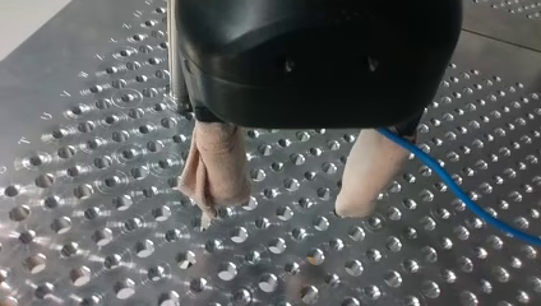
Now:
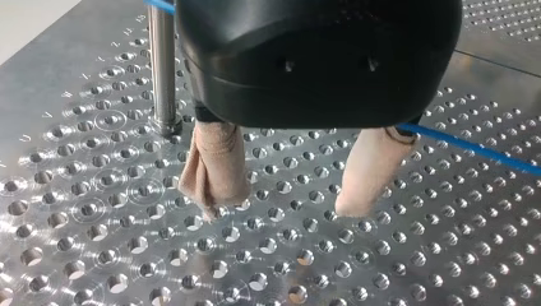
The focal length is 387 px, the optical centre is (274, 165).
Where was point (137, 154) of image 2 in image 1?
[154, 130]
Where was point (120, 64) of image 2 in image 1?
[132, 45]
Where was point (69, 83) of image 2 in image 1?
[84, 63]
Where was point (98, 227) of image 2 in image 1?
[123, 198]
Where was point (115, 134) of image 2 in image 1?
[133, 111]
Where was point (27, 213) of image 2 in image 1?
[54, 186]
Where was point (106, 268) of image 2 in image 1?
[133, 235]
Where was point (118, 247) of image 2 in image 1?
[142, 216]
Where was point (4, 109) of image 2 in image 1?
[23, 88]
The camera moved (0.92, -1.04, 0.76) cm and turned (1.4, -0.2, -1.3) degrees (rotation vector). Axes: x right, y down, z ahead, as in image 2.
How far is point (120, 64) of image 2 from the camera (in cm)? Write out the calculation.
In image 1: (132, 45)
Lens distortion: small
Corrected for the turn = (132, 45) rotated by (-1.4, 0.2, 1.3) degrees = (137, 52)
Shift in x = 137 − 120 = 17 px
Pixels from centre = 137 − 274 = -137 px
Depth = (focal length × move right − pixels from centre × move ahead) ÷ shift = (387 × 0.92 − (-137) × 0.76) ÷ 17 = (356.04 − (-104.12)) ÷ 17 = 460.16 ÷ 17 = 27.1 cm
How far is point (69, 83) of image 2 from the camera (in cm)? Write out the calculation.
In image 1: (84, 63)
Lens distortion: small
Corrected for the turn = (84, 63) rotated by (-1.4, 0.2, 1.3) degrees = (89, 69)
Shift in x = 89 − 69 = 20 px
Pixels from centre = 89 − 274 = -185 px
Depth = (focal length × move right − pixels from centre × move ahead) ÷ shift = (387 × 0.92 − (-185) × 0.76) ÷ 20 = (356.04 − (-140.6)) ÷ 20 = 496.64 ÷ 20 = 24.8 cm
